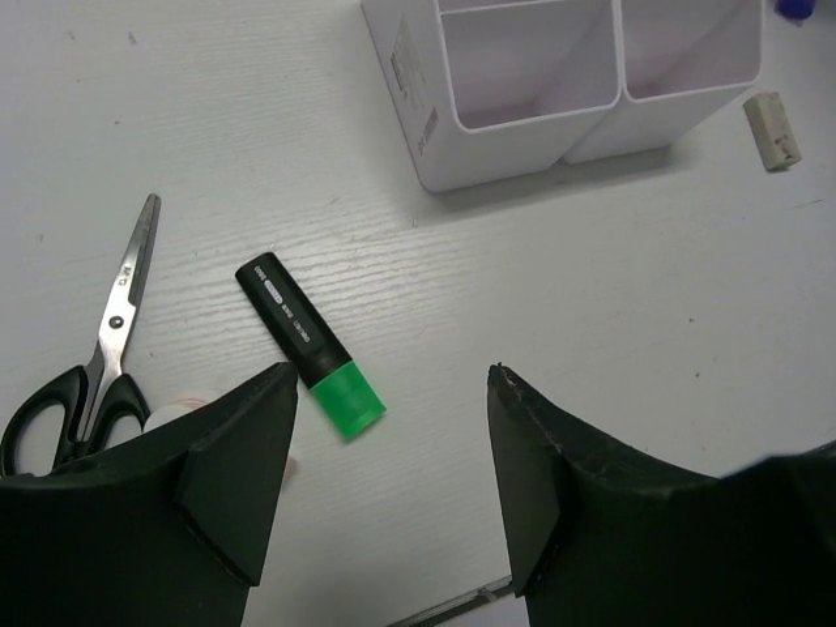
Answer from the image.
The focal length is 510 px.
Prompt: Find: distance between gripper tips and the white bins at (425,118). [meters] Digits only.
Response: 0.171

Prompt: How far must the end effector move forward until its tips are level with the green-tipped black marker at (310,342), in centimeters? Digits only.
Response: 7.4

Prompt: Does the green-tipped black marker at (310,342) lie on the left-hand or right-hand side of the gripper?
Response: left

